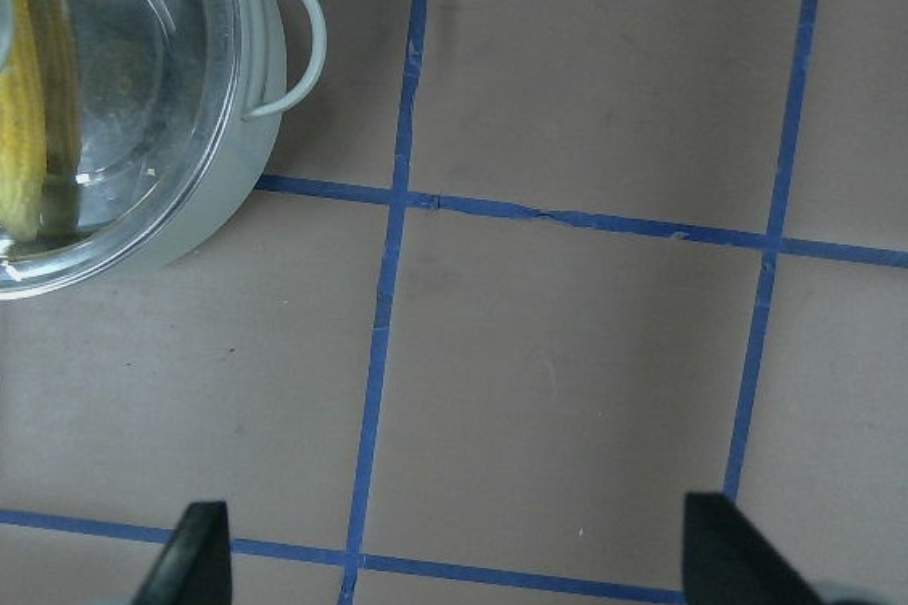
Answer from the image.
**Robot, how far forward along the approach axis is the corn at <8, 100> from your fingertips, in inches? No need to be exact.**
9 inches ahead.

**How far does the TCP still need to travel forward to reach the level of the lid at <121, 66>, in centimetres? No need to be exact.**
The lid at <121, 66>: 28 centimetres.

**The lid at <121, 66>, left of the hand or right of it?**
Easy: left.

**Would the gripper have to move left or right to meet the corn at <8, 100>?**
For the corn at <8, 100>, it's left.

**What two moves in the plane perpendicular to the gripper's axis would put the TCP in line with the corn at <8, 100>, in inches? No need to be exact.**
Go 8 inches left and 4 inches up.

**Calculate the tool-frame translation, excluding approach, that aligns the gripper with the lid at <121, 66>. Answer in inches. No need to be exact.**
It's 7 inches left and 5 inches up.

